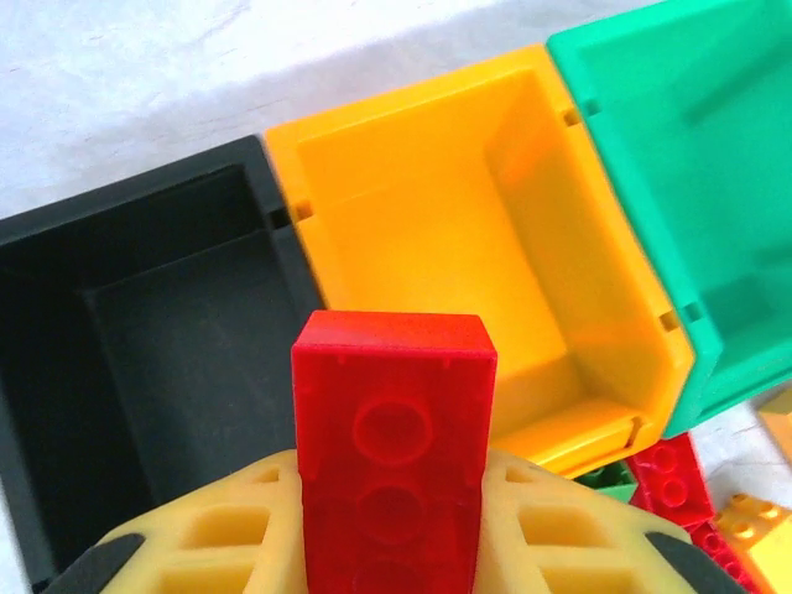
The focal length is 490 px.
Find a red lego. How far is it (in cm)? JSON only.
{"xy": [394, 433], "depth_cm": 7.7}
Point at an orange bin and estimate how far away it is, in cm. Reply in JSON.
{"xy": [458, 235], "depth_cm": 25.8}
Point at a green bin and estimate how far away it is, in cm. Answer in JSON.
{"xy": [693, 161], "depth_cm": 27.8}
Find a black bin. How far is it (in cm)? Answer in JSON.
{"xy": [136, 334], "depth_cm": 24.1}
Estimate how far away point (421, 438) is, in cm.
7.7
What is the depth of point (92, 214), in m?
0.176
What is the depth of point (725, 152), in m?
0.262
